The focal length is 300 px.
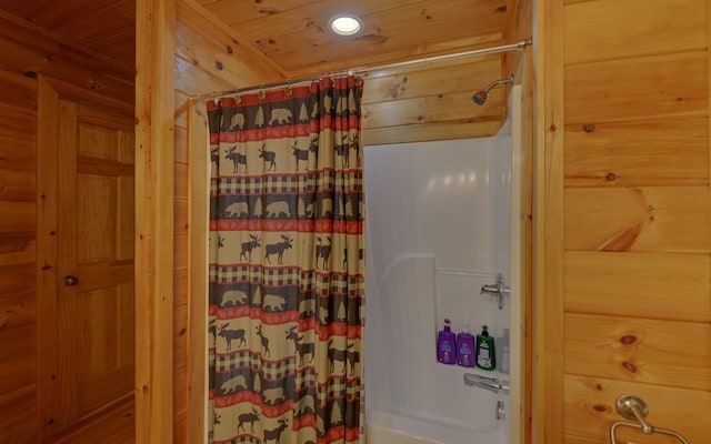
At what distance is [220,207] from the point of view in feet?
4.14

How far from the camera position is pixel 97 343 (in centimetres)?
205

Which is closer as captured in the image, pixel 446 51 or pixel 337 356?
pixel 337 356

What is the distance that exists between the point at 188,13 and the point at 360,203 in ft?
3.58

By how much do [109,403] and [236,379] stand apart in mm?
1635

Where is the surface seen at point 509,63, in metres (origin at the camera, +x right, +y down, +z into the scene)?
(0.72, -0.74, 1.40)

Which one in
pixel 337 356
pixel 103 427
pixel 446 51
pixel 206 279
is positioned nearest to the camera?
pixel 337 356

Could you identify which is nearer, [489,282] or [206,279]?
[206,279]

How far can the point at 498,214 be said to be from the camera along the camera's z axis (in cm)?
152

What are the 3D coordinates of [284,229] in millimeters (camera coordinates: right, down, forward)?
(-278, 28, 1179)

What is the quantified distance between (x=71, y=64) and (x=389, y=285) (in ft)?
7.88

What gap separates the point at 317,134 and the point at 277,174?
0.23 meters

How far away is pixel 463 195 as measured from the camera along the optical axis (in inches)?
65.5

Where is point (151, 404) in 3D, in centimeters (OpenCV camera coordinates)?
(-77, 69, 113)

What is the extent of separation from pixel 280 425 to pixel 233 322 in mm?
442

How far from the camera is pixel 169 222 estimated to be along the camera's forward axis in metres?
1.16

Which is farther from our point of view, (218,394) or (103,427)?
(103,427)

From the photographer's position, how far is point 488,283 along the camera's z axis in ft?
5.32

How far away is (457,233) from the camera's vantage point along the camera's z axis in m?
1.68

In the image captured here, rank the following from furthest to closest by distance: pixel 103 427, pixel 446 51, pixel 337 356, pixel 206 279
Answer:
pixel 103 427 > pixel 446 51 > pixel 206 279 > pixel 337 356

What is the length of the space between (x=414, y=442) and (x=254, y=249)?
3.46 feet

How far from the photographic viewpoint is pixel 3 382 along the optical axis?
5.24 feet

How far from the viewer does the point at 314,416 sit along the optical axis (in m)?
1.12
